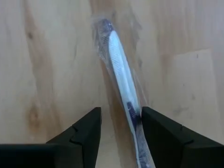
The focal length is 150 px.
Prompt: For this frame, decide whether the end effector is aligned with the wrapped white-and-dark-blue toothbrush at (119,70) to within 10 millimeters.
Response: No.

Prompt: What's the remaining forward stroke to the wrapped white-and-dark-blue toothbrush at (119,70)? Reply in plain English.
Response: The fingertips would come level with the wrapped white-and-dark-blue toothbrush at (119,70) after a forward move of 0.006 meters.

